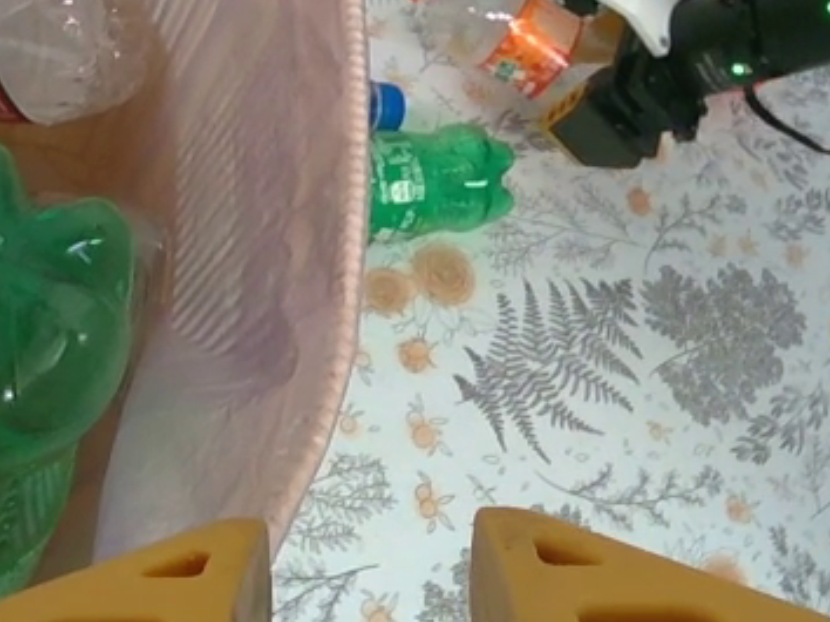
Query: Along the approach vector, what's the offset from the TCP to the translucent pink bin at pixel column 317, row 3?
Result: The forward offset of the translucent pink bin at pixel column 317, row 3 from the gripper's fingertips along the tool axis is 4.7 in.
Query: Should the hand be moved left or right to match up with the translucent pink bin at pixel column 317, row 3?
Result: Relative to the end effector, the translucent pink bin at pixel column 317, row 3 falls on the left.
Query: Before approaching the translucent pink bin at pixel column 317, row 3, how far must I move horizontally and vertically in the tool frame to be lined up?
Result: The sideways and vertical offset from the gripper's axis to the translucent pink bin at pixel column 317, row 3 is 0.4 in to the left and 1.2 in up.
